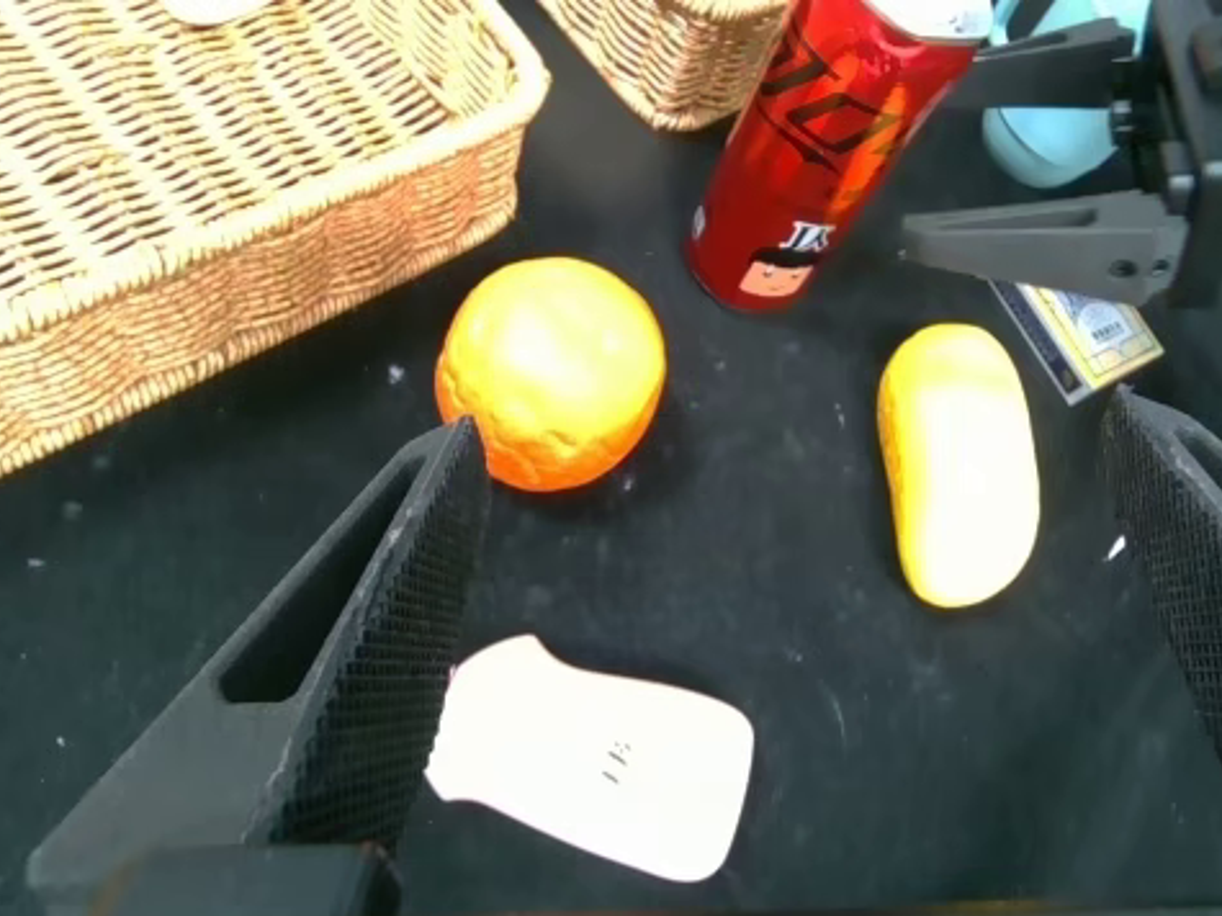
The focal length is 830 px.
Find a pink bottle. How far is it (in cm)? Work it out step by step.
Location: (603, 755)
Opposite edges: (563, 842), (620, 676)
Size in the image = sqrt((620 - 563)^2 + (842 - 676)^2) = 176 px
Actual size ≈ 4.9 cm
Distance from the camera = focal length * actual size / size in the image = 830 * 4.9 / 176 = 23.1 cm
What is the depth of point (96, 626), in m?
0.235
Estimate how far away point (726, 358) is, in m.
0.348
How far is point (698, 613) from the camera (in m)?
0.301
